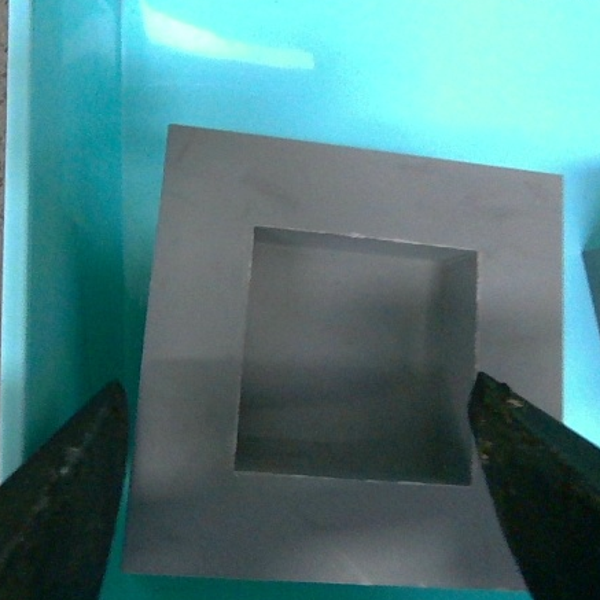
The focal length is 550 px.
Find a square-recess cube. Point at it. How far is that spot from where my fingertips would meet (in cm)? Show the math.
Where the fingertips would meet: at (292, 396), depth ≈ 10.2 cm
Square-recess cube: at (337, 289), depth ≈ 12.1 cm
Forward = object depth − fingertip depth = 12.1 − 10.2 = 1.9 cm
Right of the fingertips ≈ 1.2 cm
Down from the fingertips ≈ -2.0 cm
Distance = √(forward² + right² + down²) = √(1.9² + 1.2² + (-2.0)²) = 3.0 cm
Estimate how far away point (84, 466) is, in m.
0.079
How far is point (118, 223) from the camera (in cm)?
18.2
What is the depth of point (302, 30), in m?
0.205
